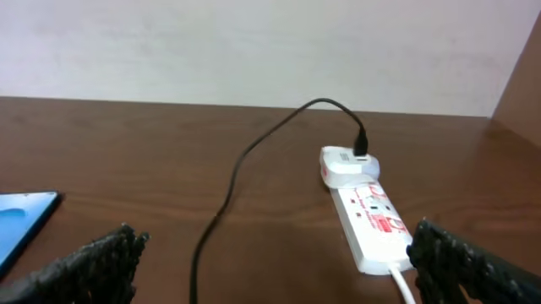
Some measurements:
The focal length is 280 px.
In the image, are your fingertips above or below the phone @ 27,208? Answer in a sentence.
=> The fingertips appear below the phone @ 27,208 in the image.
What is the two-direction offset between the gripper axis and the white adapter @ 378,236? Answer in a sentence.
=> It's 11.2cm right and 12.4cm down.
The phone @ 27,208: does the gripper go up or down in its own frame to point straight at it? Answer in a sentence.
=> Move the gripper down.
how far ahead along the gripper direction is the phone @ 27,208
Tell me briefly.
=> Roughly 18.3cm.
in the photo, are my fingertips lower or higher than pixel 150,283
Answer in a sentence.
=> The fingertips are higher in the photo.
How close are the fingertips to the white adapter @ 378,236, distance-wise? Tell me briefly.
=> Approximately 22.2cm.
